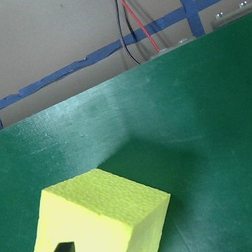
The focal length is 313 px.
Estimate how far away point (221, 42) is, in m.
0.187
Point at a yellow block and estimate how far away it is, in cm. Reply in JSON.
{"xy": [101, 231], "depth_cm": 16.8}
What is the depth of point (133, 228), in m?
0.162
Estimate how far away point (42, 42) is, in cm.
31.4
